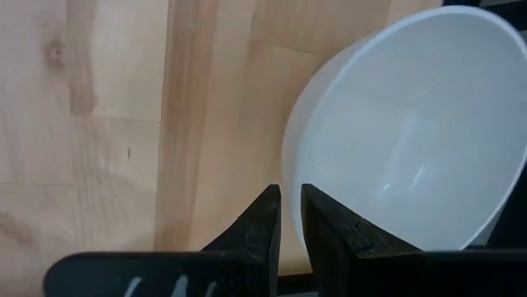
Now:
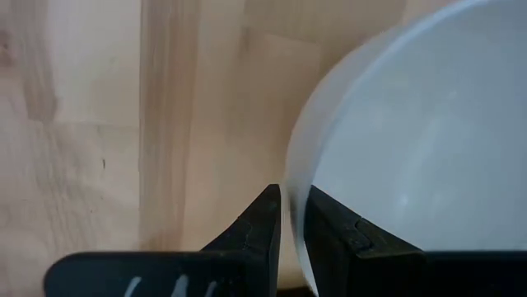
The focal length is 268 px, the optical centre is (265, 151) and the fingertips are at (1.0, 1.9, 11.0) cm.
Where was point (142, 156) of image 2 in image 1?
[162, 147]
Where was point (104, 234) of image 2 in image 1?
[125, 218]
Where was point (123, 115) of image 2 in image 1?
[148, 111]
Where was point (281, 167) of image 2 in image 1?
[278, 163]
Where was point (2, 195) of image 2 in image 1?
[42, 178]
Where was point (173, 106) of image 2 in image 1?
[190, 105]
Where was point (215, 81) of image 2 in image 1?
[225, 85]
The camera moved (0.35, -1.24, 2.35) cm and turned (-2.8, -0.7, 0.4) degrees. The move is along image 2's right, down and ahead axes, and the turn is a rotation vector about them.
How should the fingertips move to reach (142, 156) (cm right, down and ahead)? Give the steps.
Match in image 1: (162, 147)
Lens distortion: small
Corrected for the turn = (162, 147) rotated by (2.8, 0.7, -0.4) degrees = (165, 135)
Disparity in x = 165 − 142 = 23 px
Pixels from centre = 165 − 265 = -100 px
Depth = (focal length × move right − pixels from centre × move ahead) ÷ disparity = (268 × 0.35 − (-100) × 2.35) ÷ 23 = (93.8 − (-235)) ÷ 23 = 328.8 ÷ 23 = 14.3 cm
Right of the camera = (x − centre x) × depth ÷ focal length = (142 − 265) × 14.3 ÷ 268 = -6.6 cm
Down from the camera = (y − centre y) × depth ÷ focal length = (156 − 151) × 14.3 ÷ 268 = 0.3 cm
Offset = (right, down, depth) − fingertips = (-6.6, 0.3, 14.3) − (1.0, 1.9, 11.0) = (-7.6, -1.6, 3.3) cm
Between the fingers? no
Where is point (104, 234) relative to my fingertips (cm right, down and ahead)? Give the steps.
Match in image 1: (125, 218)
Lens distortion: small
Corrected for the turn = (125, 218) rotated by (2.8, 0.7, -0.4) degrees = (131, 205)
Disparity in y = 205 − 234 = -29 px
Pixels from centre = 205 − 151 = 54 px
Depth = (focal length × move down − pixels from centre × move ahead) ÷ disparity = (268 × (-1.24) − 54 × 2.35) ÷ (-29) = (-332.32 − 126.9) ÷ (-29) = -459.22 ÷ (-29) = 15.8 cm
Right of the camera ≈ -9.6 cm
Down from the camera ≈ 5.0 cm
Offset = (right, down, depth) − fingertips = (-9.6, 5.0, 15.8) − (1.0, 1.9, 11.0) = (-10.6, 3.1, 4.8) cm
Between the fingers? no
